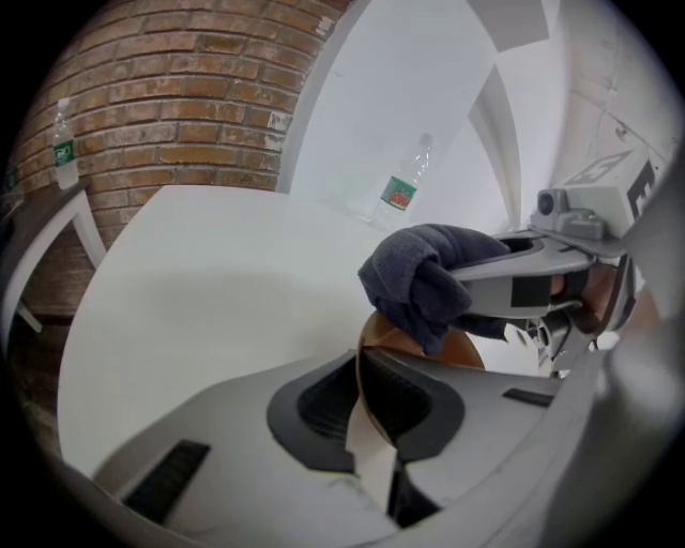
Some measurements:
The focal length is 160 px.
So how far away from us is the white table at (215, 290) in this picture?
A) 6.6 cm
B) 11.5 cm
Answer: B
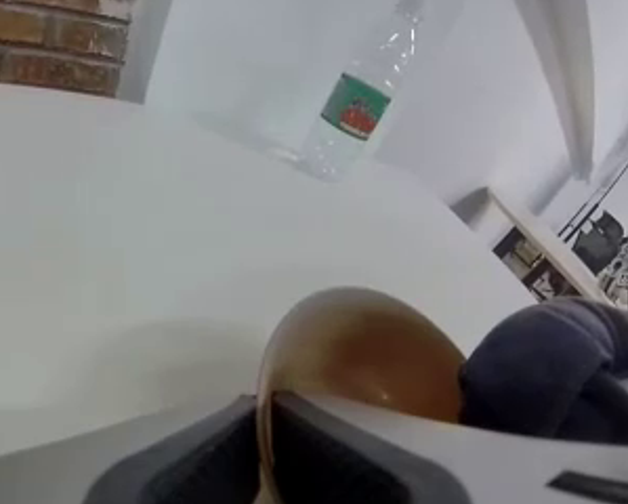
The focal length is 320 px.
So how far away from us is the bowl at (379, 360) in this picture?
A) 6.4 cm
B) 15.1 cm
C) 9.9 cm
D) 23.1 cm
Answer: B
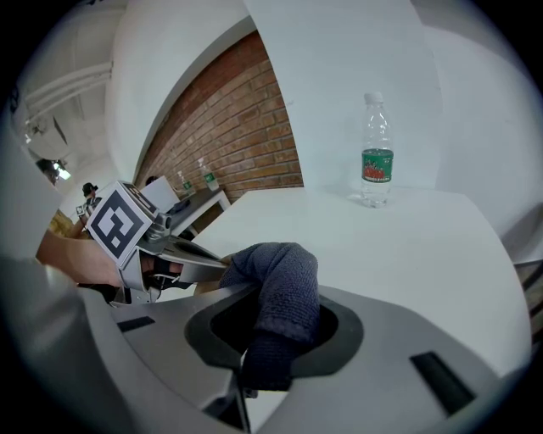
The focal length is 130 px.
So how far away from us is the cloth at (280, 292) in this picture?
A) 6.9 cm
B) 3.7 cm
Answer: A
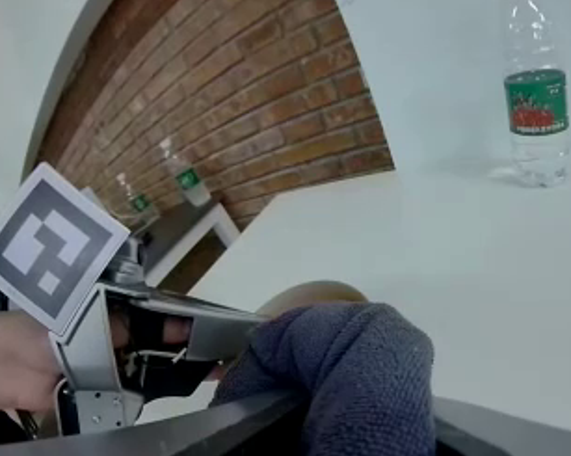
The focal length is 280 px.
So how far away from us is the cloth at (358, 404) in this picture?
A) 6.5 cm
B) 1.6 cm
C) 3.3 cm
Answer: A
